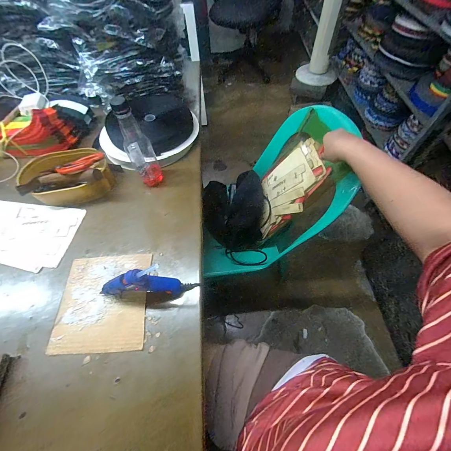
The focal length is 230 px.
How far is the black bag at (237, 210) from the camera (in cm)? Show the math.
Edges: (241, 173), (241, 251)
True size ~ 27.4 cm
Size in pixels = 251 - 173 = 78 px
Distance from the camera = focal length * true size / size in pixels = 230 * 27.4 / 78 = 80.8 cm
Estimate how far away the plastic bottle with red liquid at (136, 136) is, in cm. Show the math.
Edges: (111, 99), (159, 184)
True size ~ 21.4 cm
Size in pixels = sqrt((159 - 111)**2 + (184 - 99)**2) = 98 px
Distance from the camera = focal length * true size / size in pixels = 230 * 21.4 / 98 = 50.2 cm
